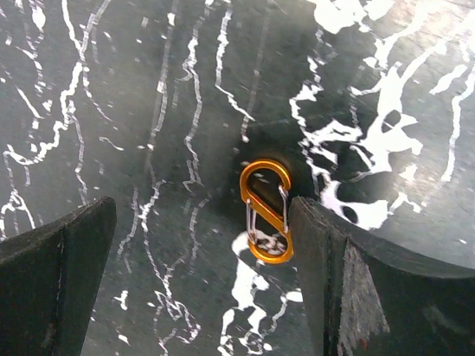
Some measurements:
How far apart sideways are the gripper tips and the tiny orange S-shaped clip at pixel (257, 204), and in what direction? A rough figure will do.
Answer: right 1 in
